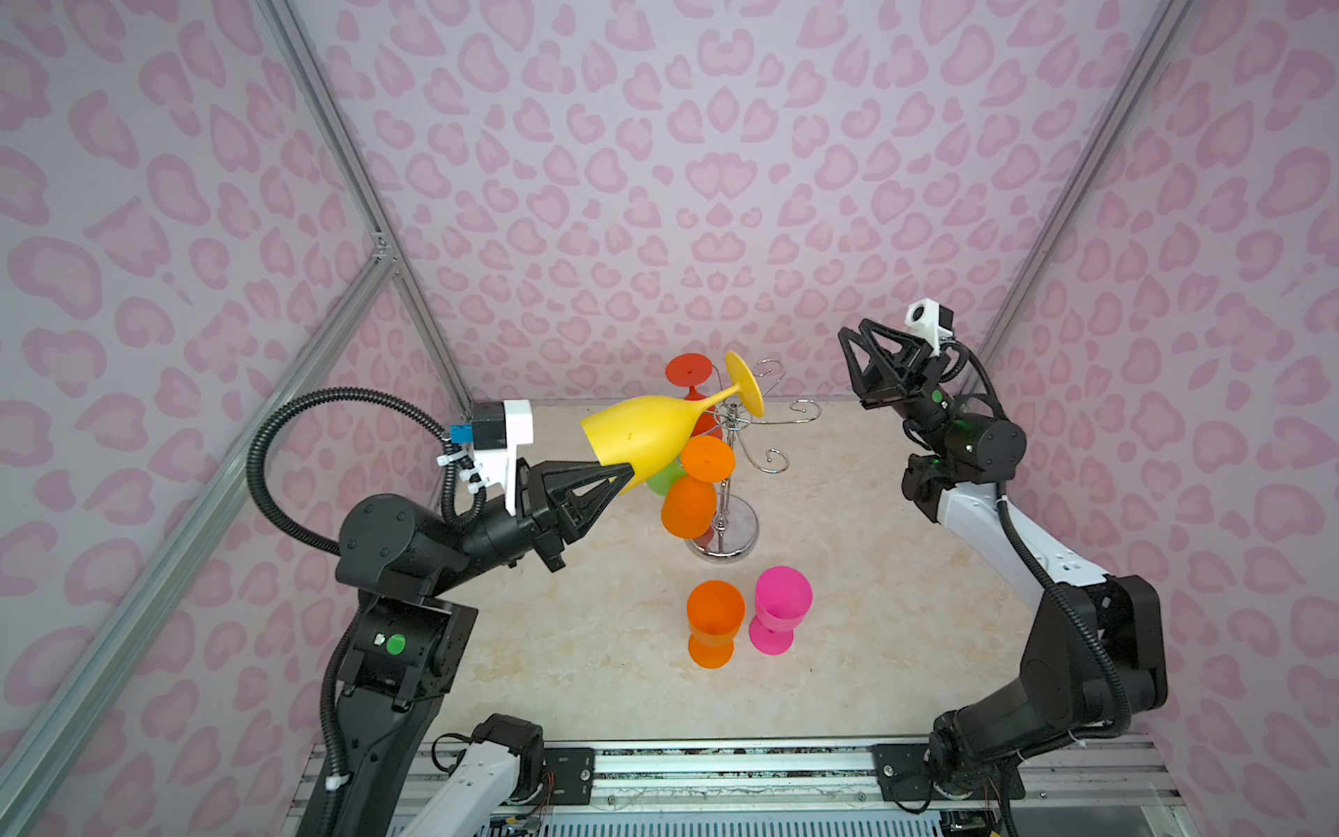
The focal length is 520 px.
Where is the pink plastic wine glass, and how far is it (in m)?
(782, 593), 0.761 m
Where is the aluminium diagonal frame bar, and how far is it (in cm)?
(130, 601), 51.0 cm
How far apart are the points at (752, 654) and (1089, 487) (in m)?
0.649
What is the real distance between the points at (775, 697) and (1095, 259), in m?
0.898
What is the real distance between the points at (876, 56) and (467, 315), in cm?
85.3
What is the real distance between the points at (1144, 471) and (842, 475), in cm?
47.9
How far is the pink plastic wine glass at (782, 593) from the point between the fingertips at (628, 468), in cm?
38.9
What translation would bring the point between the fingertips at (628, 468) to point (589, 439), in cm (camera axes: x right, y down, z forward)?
-3.4, -2.7, -1.0
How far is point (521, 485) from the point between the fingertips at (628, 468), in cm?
9.6
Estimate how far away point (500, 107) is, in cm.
80.7
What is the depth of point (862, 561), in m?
0.971
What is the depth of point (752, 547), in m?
0.979
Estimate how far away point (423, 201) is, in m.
0.901
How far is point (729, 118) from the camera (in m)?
0.824
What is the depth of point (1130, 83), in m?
0.757
